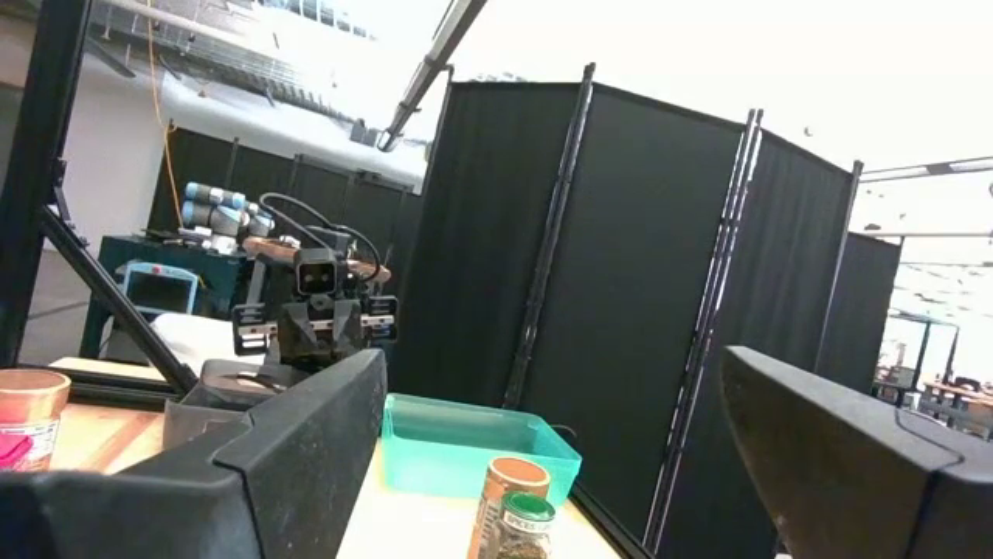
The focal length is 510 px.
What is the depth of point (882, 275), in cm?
191.7
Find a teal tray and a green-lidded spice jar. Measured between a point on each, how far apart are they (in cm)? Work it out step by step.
Teal tray: at (422, 457), depth ≈ 60.1 cm
Green-lidded spice jar: at (522, 530), depth ≈ 38.1 cm
Difference in the image plane ≈ 11.0 cm
Depth difference = 60.1 − 38.1 = 22.0 cm
Distance = √(difference in the image plane² + depth difference²) = √(11.0² + 22.0²) = 24.6 cm
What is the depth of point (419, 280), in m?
1.757
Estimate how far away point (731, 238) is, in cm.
159.1
